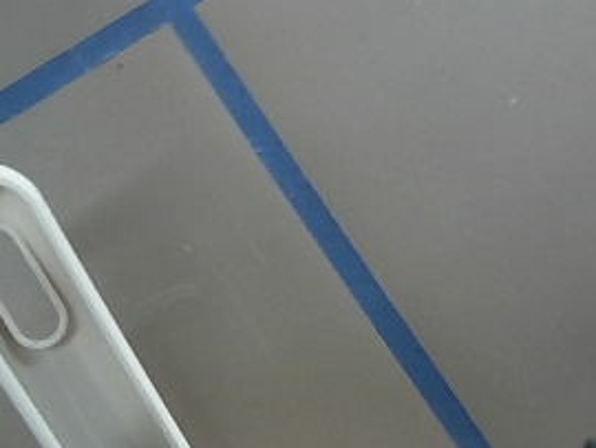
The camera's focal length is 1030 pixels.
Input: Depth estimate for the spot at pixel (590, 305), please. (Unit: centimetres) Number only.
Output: 36.3
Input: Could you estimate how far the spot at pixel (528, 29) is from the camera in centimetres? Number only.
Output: 36.7
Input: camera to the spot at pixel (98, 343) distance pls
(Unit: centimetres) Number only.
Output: 32.5
